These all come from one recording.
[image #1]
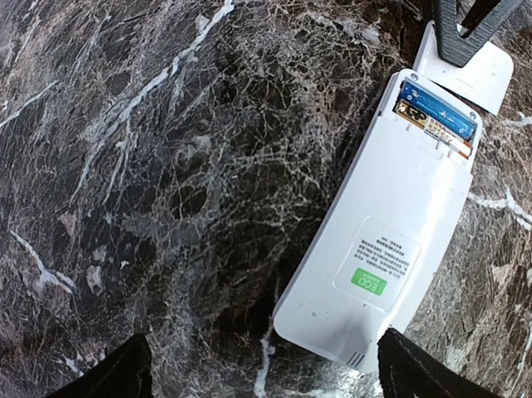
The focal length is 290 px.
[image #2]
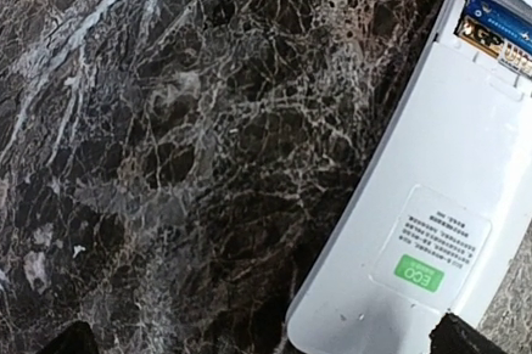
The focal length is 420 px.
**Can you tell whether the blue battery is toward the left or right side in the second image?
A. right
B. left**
A

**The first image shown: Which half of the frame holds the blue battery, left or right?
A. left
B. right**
B

